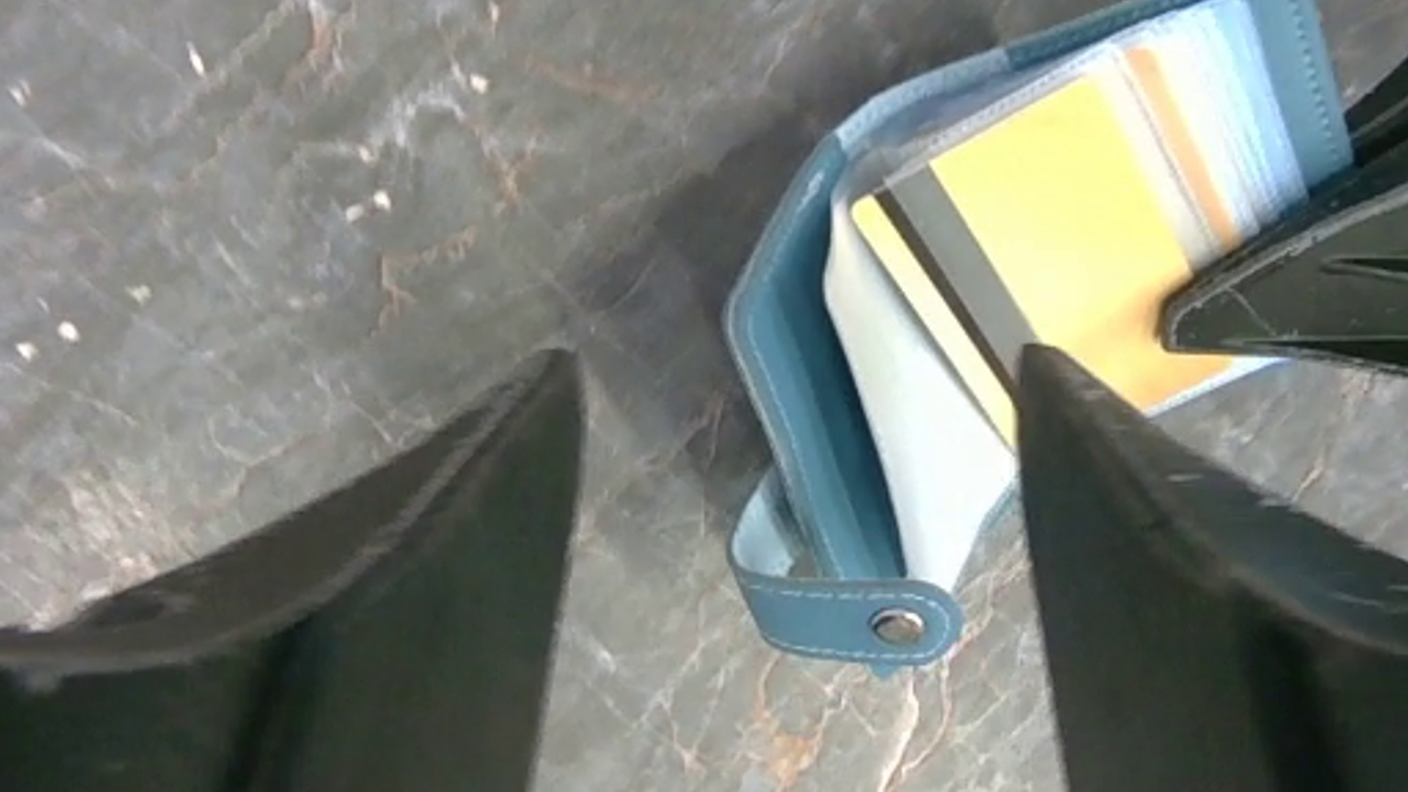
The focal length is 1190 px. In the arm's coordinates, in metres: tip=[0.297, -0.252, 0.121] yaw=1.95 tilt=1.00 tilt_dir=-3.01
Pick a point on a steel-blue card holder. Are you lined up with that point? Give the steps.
Steel-blue card holder: pixel (837, 603)
Going straight down, the gripper lands at: (608, 354)
Offset right in the image ~ 0.028 m
Offset up in the image ~ -0.042 m
Image right, in the arm's axes = (cos(yaw), sin(yaw)) = (cos(1.95), sin(1.95)) = (-0.370, 0.929)
Image up, in the arm's axes = (-sin(yaw), cos(yaw)) = (-0.929, -0.370)
Move = offset right * image right + offset up * image up = 0.028 * (-0.370, 0.929) + (-0.042) * (-0.929, -0.370) = (0.029, 0.042) m
Target = tip + move = (0.297, -0.252) + (0.029, 0.042) = (0.326, -0.210) m
Distance to move = sqrt(0.029**2 + 0.042**2) = 0.051 m
Lined up (within 0.02 m)? 0.051 >= 0.02, so no
